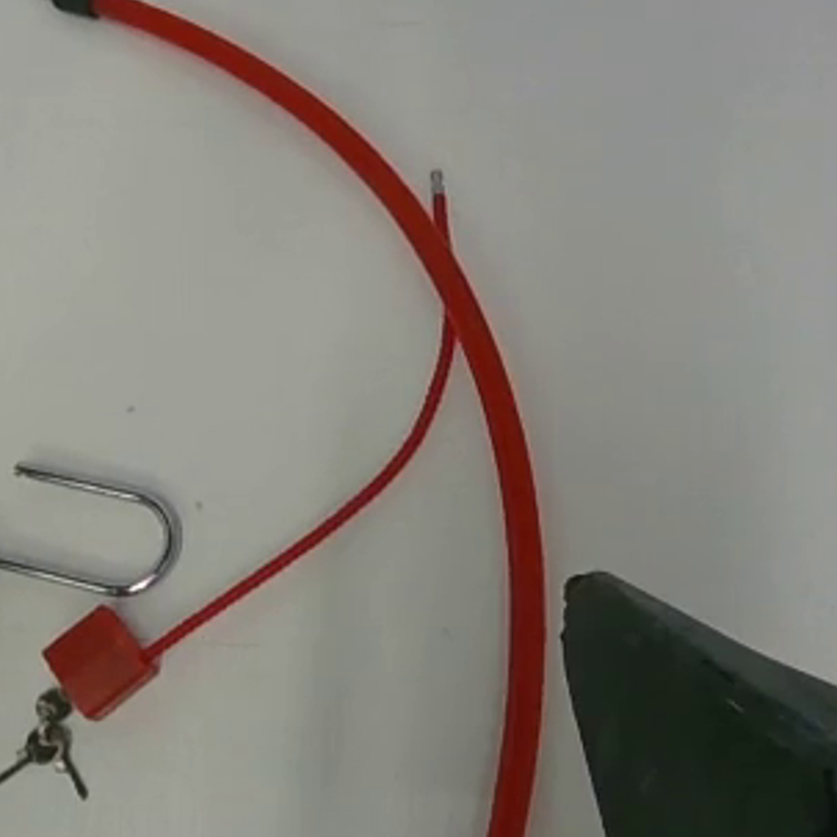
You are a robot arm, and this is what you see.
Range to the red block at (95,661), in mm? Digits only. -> 410
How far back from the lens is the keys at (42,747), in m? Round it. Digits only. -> 0.42
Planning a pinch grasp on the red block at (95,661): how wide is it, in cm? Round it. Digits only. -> 3
